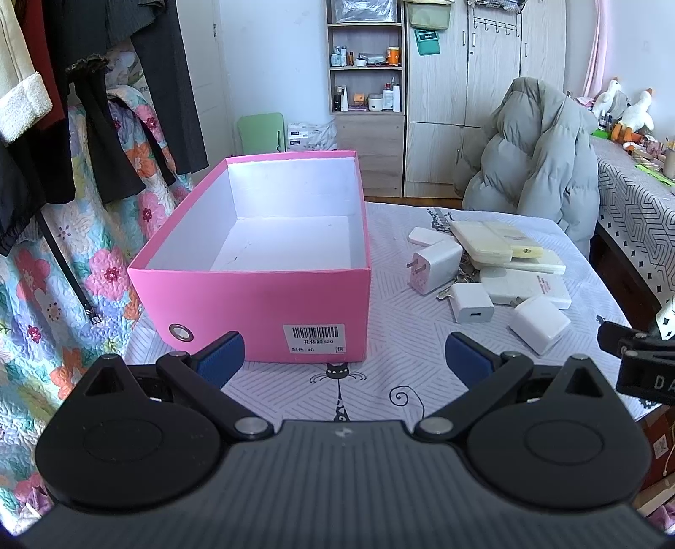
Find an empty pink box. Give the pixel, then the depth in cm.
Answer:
[295, 296], 23.7 cm

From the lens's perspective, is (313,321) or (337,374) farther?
(337,374)

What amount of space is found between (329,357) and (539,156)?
2.850 ft

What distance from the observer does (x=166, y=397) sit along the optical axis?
8.1cm

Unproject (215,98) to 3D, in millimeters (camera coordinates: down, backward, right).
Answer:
(-1210, -1972, -927)

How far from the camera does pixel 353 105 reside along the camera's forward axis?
77.78 inches

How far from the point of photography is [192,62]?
1.580 metres

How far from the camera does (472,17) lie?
1.362m

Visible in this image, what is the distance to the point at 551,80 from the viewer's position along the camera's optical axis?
4.999ft

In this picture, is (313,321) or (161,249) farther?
(161,249)

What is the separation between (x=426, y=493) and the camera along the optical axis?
1.60 inches

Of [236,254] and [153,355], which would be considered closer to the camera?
[153,355]

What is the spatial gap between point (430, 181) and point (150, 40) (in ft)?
6.256

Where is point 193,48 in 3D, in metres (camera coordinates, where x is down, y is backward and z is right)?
(-1.399, -1.550, -0.968)

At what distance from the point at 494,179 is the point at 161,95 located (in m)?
1.182

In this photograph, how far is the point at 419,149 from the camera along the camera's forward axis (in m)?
1.984

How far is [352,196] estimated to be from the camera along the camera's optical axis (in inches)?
19.46

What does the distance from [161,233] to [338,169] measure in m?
0.282
